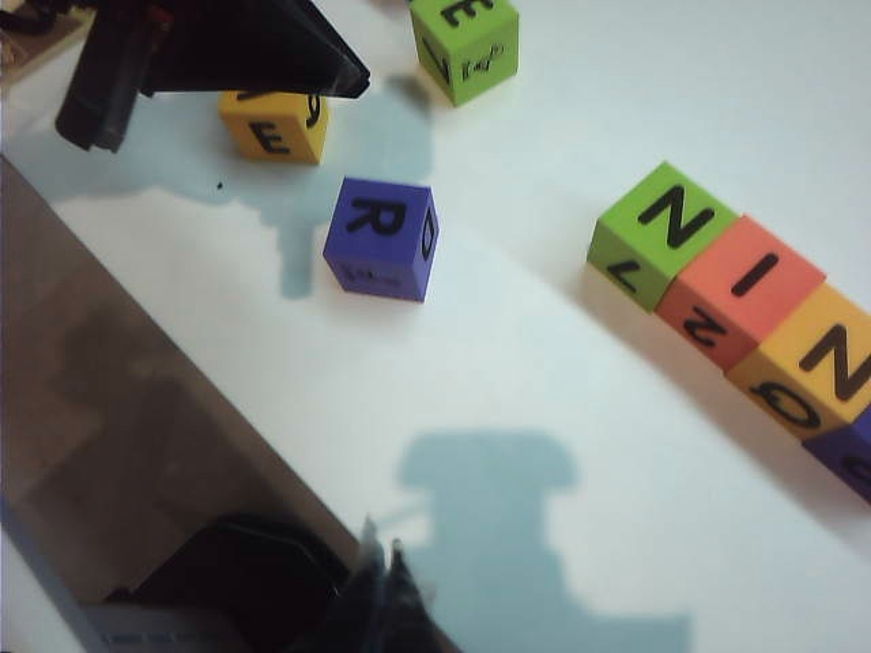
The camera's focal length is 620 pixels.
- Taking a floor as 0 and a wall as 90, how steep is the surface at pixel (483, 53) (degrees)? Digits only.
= 88
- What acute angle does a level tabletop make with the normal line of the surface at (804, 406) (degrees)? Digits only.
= 0
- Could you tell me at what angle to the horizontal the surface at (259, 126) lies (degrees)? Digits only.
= 90
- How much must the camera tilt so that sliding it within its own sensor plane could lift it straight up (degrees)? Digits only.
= 69
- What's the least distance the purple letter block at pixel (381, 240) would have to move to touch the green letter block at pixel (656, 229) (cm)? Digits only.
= 8.8
